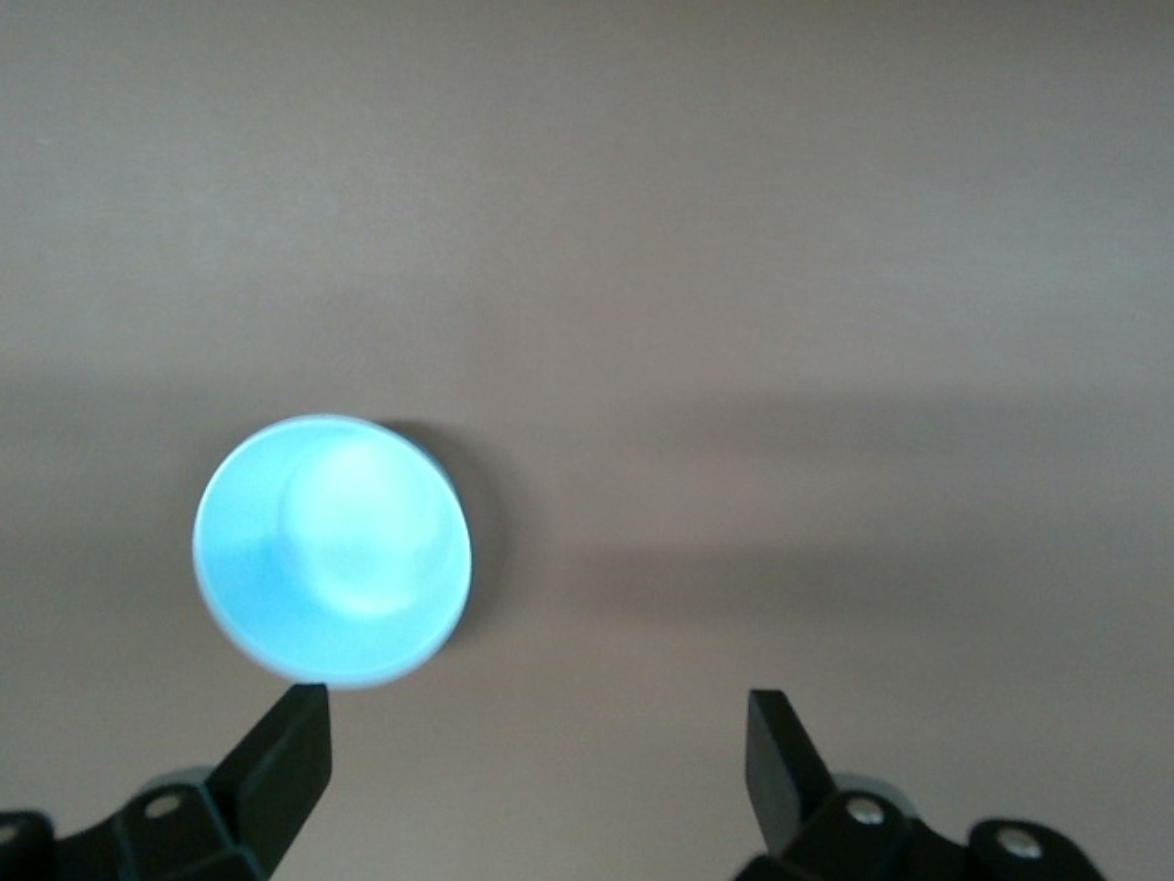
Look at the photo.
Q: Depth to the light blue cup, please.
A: Approximately 34.4 centimetres.
